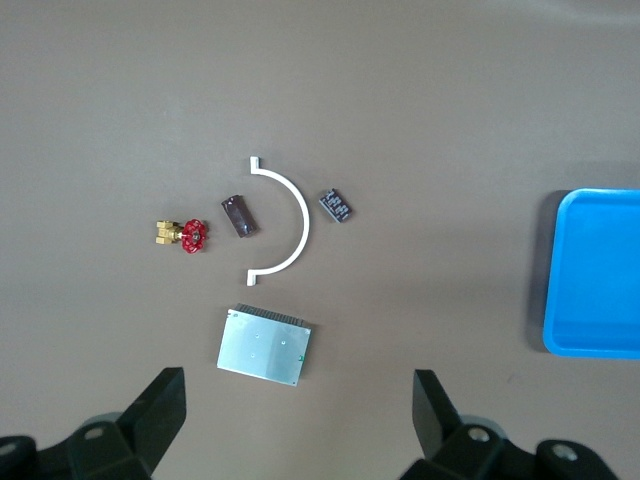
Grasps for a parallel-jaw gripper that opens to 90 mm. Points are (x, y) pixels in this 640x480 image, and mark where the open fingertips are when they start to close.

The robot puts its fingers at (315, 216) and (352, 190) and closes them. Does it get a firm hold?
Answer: Yes

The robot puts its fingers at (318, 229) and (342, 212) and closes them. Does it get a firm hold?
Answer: No

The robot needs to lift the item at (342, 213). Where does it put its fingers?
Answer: [[323, 216], [347, 195]]

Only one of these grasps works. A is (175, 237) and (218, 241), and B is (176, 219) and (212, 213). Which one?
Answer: A

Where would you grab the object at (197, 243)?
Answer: [[179, 236], [215, 231]]

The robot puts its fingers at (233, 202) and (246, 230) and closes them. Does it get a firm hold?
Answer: No

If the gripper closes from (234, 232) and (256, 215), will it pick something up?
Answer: Yes

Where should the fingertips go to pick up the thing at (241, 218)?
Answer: [[227, 223], [253, 208]]

